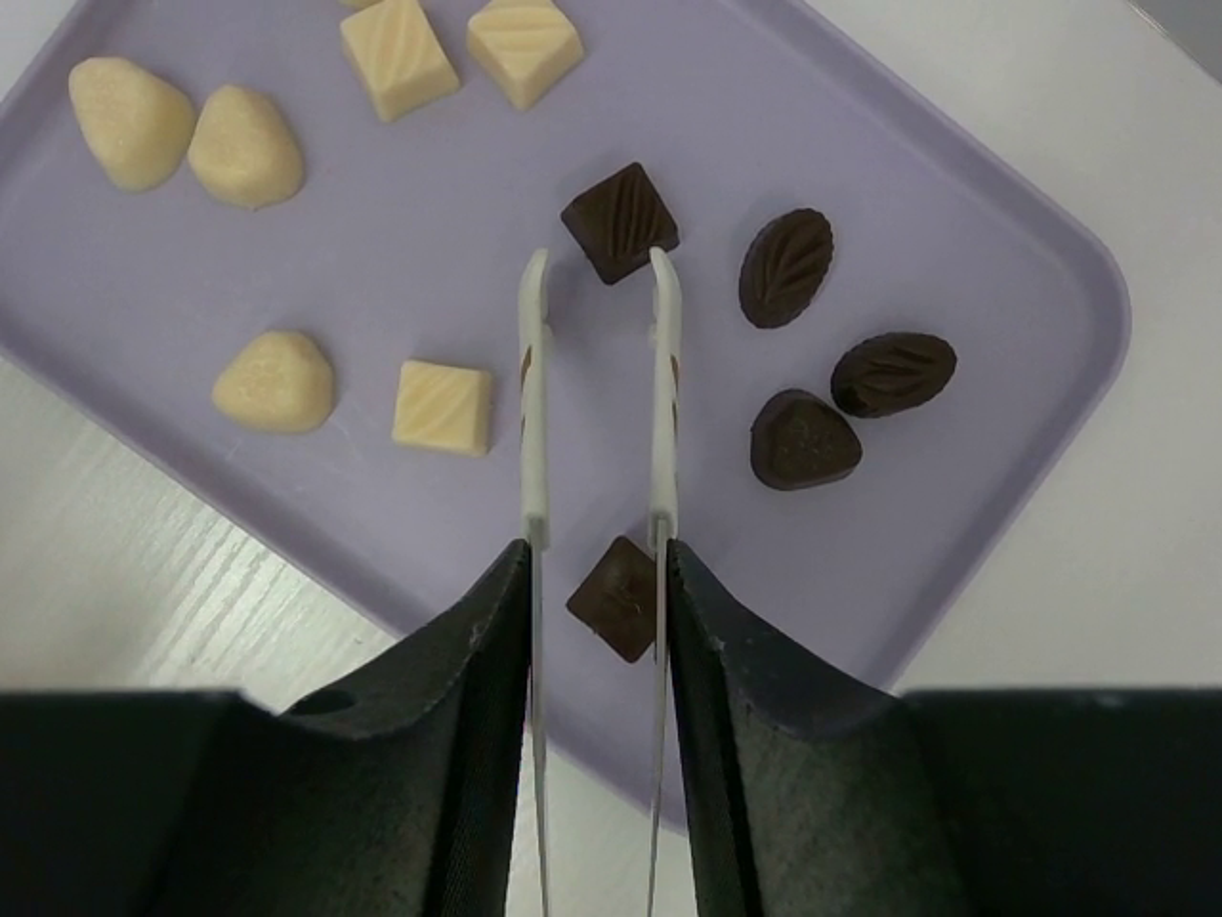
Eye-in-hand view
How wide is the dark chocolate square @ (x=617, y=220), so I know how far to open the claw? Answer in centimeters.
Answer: Around 2.6 cm, I'd say.
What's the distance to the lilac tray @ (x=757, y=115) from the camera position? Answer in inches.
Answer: It's roughly 9.1 in from the lens.
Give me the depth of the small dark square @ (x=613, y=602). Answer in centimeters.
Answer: 21.5 cm, roughly.
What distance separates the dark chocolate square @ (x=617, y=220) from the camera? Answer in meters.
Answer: Close to 0.216 m.
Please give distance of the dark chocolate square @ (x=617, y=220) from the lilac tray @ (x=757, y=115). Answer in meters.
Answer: Roughly 0.059 m.
